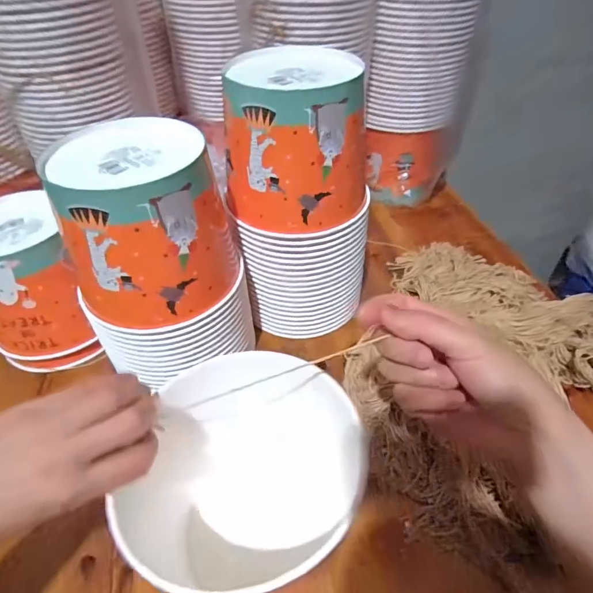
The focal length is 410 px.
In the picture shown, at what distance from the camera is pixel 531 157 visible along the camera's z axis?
1379 mm

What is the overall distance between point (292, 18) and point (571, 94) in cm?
107.6

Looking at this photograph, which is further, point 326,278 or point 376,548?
point 326,278

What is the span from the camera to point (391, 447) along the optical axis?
38.9 centimetres

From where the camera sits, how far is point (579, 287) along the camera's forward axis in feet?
4.10

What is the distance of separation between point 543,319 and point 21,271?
21.69 inches

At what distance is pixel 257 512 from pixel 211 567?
54 mm

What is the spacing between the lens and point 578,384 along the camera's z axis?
44.3cm

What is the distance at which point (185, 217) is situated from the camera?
328mm

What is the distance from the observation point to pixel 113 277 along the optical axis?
13.25 inches

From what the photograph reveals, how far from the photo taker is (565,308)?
467 millimetres

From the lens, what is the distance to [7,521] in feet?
0.75

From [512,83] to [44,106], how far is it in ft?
4.46

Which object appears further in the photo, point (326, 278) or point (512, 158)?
point (512, 158)

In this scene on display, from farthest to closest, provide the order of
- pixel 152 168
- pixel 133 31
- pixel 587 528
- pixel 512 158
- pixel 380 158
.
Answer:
pixel 512 158 → pixel 380 158 → pixel 133 31 → pixel 152 168 → pixel 587 528

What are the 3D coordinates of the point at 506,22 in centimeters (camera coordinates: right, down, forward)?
(61.9, -80.9, 121.2)

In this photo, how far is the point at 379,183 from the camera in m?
0.71

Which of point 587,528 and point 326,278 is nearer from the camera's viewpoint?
point 587,528

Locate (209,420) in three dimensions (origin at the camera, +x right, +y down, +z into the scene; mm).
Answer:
(-77, 110, 364)

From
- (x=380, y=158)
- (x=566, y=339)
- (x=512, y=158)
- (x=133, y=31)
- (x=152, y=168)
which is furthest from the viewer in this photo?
(x=512, y=158)

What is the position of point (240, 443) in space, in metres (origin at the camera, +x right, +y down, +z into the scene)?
(-0.050, 0.131, 0.369)

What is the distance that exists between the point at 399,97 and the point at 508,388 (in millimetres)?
541

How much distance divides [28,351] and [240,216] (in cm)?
29.0
